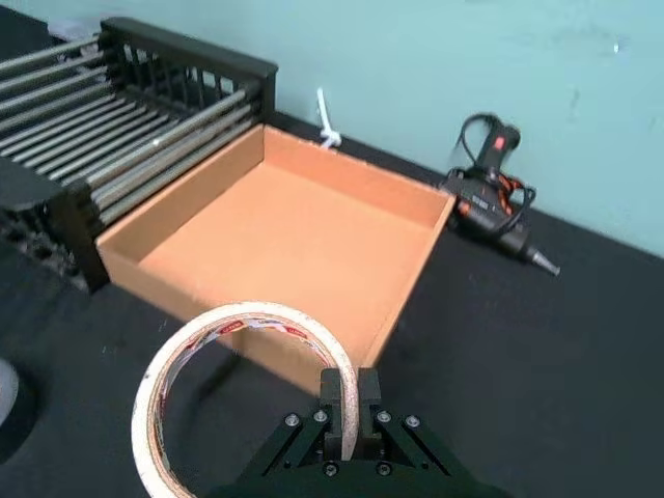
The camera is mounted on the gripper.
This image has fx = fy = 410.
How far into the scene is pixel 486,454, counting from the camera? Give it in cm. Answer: 24 centimetres
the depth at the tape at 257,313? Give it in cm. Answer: 19 centimetres
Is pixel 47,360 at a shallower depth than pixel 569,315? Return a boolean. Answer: true
